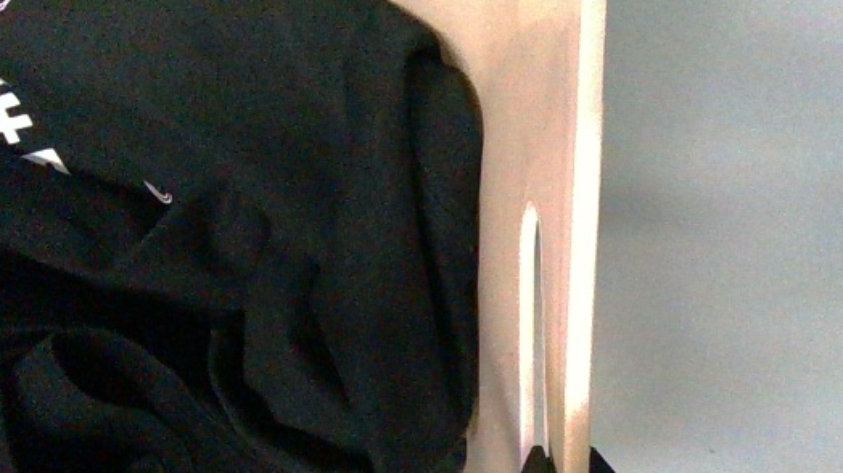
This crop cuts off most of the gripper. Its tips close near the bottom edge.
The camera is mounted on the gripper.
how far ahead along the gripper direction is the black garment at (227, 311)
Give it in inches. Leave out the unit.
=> 5.0
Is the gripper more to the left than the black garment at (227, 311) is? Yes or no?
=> No.
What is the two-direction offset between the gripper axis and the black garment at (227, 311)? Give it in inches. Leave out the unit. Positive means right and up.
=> [-4.2, -1.7]
